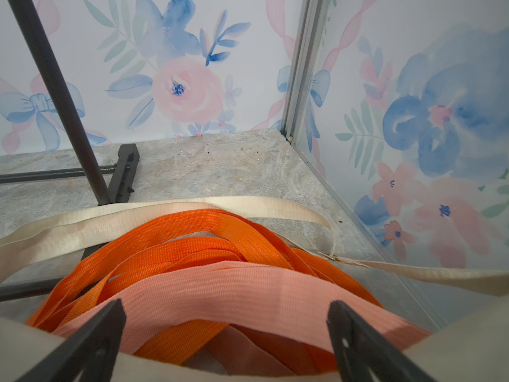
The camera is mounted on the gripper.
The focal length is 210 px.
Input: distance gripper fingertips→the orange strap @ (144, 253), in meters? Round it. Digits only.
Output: 0.14
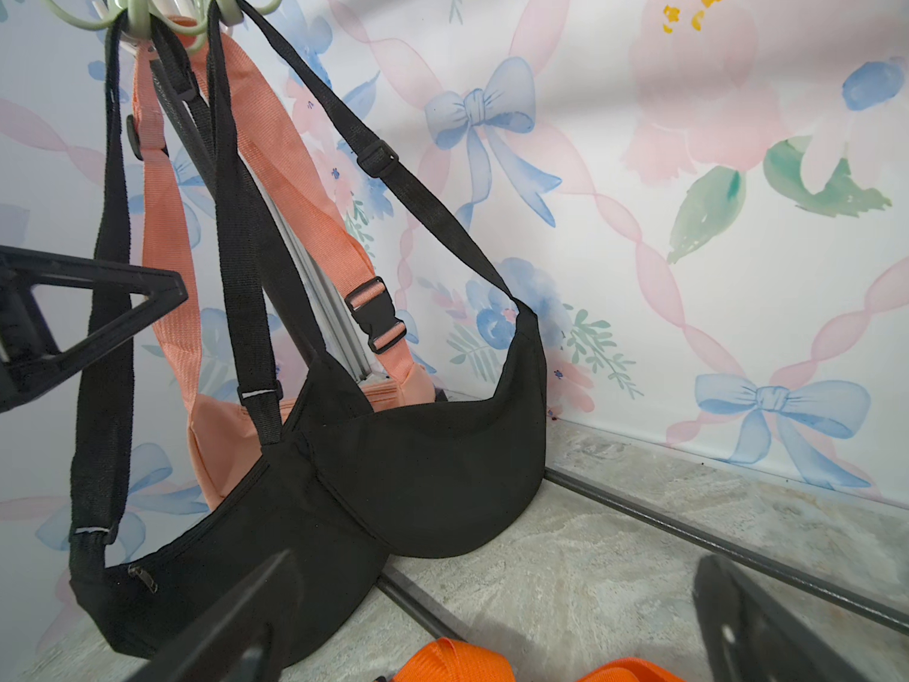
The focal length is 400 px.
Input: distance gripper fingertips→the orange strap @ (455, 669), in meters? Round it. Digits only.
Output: 0.26
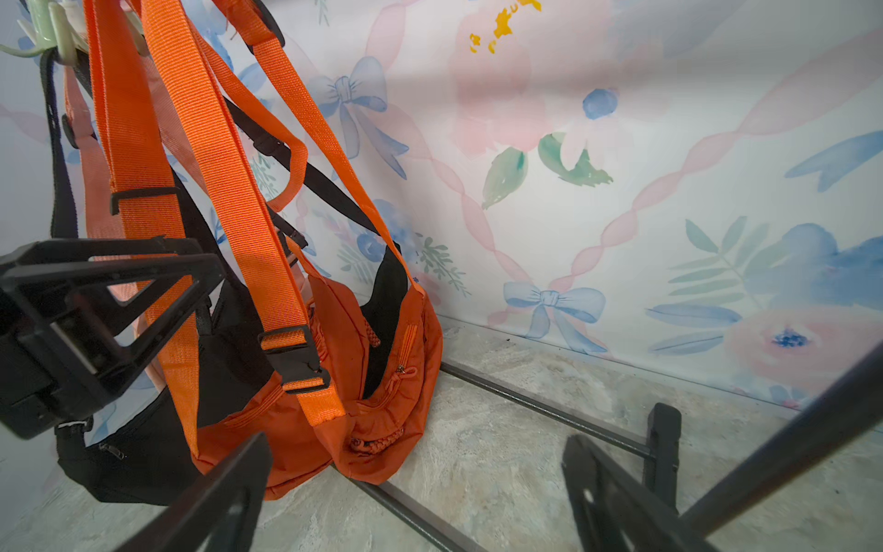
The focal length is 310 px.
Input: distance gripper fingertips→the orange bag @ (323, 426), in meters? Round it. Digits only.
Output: 0.25
